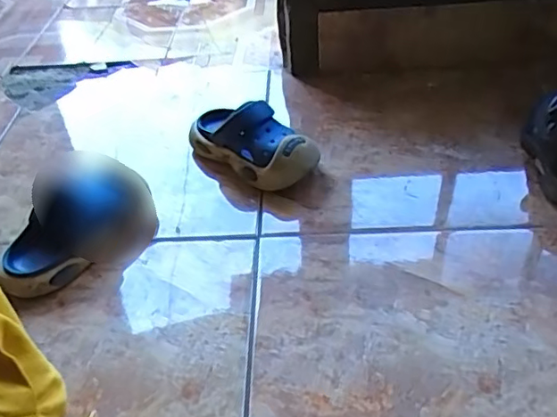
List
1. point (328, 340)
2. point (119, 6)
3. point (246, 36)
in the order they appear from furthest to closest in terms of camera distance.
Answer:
point (119, 6), point (246, 36), point (328, 340)

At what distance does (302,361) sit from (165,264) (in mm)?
199

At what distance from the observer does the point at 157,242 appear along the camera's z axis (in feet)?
2.185

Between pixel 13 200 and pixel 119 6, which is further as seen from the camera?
pixel 119 6

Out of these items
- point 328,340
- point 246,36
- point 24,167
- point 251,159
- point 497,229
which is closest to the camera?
point 328,340

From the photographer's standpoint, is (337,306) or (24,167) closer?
(337,306)

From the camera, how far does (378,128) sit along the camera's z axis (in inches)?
32.21

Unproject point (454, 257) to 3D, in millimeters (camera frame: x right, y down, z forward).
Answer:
(190, 52, 623)

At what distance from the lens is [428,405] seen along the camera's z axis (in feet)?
1.618

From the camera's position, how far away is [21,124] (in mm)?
892

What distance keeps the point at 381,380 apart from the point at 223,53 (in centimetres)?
75.1

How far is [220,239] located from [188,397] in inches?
8.05

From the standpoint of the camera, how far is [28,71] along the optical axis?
1.112 m

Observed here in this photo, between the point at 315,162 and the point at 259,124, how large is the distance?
8.8 centimetres

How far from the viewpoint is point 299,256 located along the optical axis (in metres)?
0.638

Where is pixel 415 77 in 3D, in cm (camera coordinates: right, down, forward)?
(21.4, -20.5, 90.4)

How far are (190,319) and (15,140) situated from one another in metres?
0.468

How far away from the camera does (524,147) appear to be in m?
0.750

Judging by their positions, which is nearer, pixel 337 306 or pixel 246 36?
pixel 337 306

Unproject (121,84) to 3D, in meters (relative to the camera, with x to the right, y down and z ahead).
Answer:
(-0.298, -0.237, 1.080)

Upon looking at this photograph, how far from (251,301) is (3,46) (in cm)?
95.3

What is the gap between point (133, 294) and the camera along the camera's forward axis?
61.3 cm

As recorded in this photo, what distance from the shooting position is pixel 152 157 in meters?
1.077
